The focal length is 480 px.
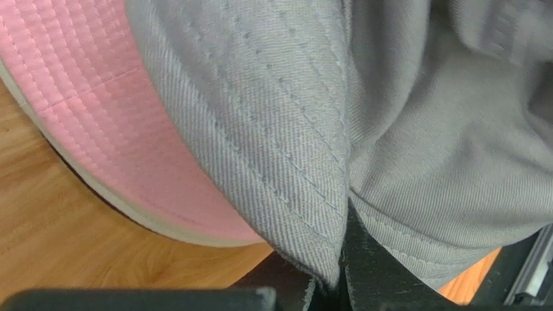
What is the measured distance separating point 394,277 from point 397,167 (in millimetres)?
83

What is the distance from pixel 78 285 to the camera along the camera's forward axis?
0.265m

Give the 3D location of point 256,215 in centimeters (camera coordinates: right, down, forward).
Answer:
(-0.4, 1.2, 9.7)

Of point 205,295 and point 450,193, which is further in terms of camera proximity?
point 450,193

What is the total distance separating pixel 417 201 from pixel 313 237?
81mm

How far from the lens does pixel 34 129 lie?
11.45 inches

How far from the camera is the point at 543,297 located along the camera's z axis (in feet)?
1.304

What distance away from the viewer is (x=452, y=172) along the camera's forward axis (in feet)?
0.534

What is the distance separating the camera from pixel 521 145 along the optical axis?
162mm

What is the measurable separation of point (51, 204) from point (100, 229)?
0.095 ft

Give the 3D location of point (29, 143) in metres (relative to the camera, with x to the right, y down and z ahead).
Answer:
(-0.138, -0.007, 0.286)

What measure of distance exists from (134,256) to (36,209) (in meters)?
0.057

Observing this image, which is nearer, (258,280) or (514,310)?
(514,310)

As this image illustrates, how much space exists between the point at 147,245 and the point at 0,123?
106mm

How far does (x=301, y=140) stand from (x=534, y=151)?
108mm

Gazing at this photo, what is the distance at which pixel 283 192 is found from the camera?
0.096 m

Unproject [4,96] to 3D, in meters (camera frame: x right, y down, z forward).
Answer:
(-0.154, -0.034, 0.292)

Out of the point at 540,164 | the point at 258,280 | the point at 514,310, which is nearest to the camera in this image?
the point at 514,310

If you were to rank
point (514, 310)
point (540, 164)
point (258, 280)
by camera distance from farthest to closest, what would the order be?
point (540, 164), point (258, 280), point (514, 310)

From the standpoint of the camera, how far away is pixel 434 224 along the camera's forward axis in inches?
6.46

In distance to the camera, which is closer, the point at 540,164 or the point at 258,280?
the point at 258,280

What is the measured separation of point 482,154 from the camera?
0.533 feet

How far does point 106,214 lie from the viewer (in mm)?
286
